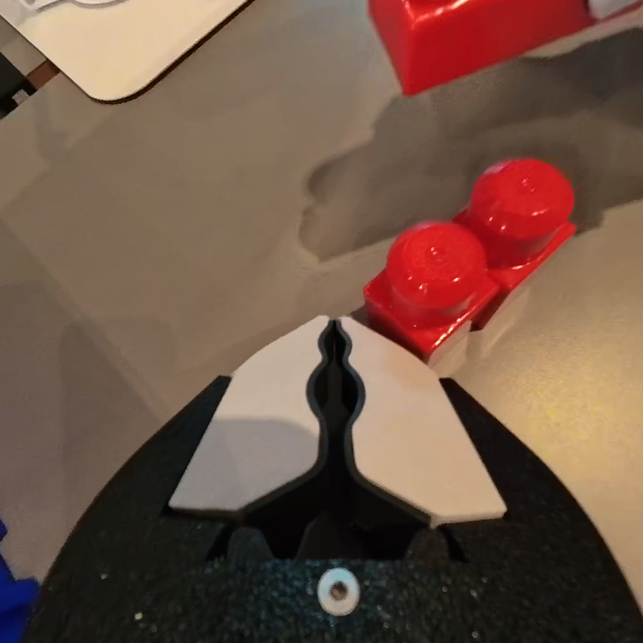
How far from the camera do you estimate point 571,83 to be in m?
0.18

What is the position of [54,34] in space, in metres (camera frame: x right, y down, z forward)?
(-0.184, -0.196, 0.269)

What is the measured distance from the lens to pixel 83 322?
0.18 meters

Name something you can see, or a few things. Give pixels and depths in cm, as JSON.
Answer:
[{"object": "red two-stud block", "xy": [466, 275], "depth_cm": 9.3}]

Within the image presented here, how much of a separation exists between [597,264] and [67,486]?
0.24 m

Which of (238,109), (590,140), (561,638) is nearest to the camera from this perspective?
(561,638)

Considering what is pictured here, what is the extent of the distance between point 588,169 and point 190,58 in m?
0.24

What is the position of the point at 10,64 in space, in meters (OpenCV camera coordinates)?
(-0.217, -0.177, 0.273)

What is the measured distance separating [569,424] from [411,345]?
7.0cm

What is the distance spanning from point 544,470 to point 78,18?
1.239ft

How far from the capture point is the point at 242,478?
0.07 m

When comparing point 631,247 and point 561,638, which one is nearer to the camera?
point 561,638

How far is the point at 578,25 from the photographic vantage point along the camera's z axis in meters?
0.09

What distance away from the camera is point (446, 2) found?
0.267 ft

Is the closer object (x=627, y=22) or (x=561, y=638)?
(x=561, y=638)

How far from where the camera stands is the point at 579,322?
0.14m

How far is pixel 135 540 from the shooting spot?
0.189 ft

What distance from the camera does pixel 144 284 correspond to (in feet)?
0.61
